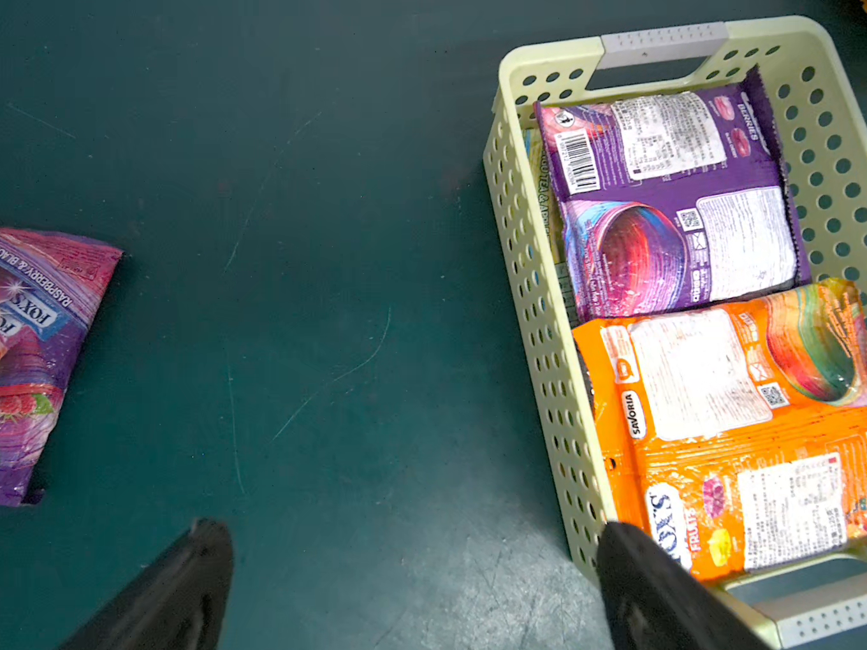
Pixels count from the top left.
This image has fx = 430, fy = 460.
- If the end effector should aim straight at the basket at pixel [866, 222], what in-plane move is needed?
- Right: 10 in; up: 1 in.
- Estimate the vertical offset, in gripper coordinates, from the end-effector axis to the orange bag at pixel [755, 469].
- Down: 3 in.
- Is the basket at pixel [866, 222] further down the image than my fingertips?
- No.
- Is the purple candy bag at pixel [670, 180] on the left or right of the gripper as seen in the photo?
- Right.
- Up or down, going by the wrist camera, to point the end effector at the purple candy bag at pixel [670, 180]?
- Up.
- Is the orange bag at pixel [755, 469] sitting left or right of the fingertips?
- Right.
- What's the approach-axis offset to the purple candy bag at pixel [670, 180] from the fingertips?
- 7 in.
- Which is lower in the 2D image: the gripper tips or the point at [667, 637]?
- The point at [667, 637].
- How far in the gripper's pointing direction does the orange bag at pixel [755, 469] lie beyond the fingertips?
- 4 in.
